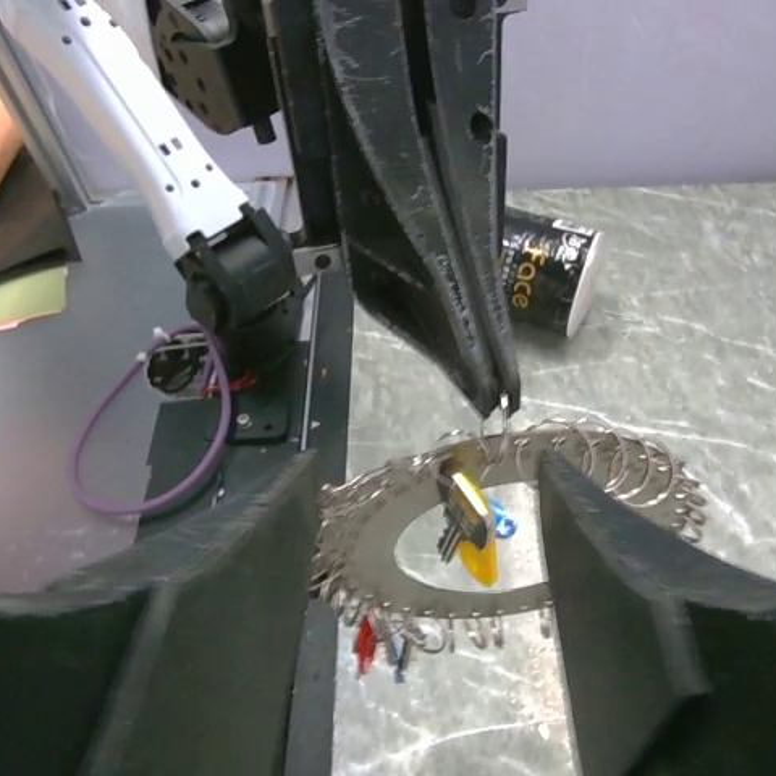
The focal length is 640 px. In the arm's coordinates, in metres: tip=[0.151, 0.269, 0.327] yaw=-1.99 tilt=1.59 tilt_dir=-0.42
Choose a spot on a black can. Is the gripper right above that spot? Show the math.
Black can: pixel (550, 254)
Where the gripper would land: (443, 752)
Error right in the picture ≈ 0.089 m
Error up in the picture ≈ 0.364 m
Picture right, in the arm's axes = (cos(yaw), sin(yaw)) = (cos(-1.99), sin(-1.99)) = (-0.407, -0.913)
Picture up, in the arm's axes = (-sin(yaw), cos(yaw)) = (0.913, -0.407)
Move = error right × picture right + error up × picture up = 0.089 × (-0.407, -0.913) + 0.364 × (0.913, -0.407) = (0.296, -0.229) m
Goal = tip + move = (0.151, 0.269) + (0.296, -0.229) = (0.447, 0.040) m
Distance to move = √(0.296² + (-0.229)²) = 0.374 m
Lined up (within 0.02 m)? 0.374 ≥ 0.02, so no
